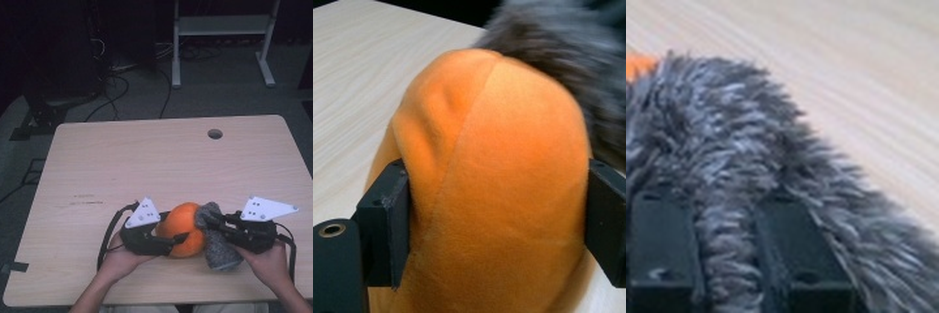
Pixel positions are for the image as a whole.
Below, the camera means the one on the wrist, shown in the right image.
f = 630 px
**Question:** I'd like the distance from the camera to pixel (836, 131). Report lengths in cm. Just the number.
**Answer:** 38.6

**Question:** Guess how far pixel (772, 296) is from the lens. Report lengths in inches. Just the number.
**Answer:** 3.1

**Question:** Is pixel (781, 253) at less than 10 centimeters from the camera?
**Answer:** Yes

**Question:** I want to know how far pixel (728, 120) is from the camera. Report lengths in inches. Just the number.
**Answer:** 4.4

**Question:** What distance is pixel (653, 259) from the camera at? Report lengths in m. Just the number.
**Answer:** 0.075

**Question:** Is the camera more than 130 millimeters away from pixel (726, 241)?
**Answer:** No

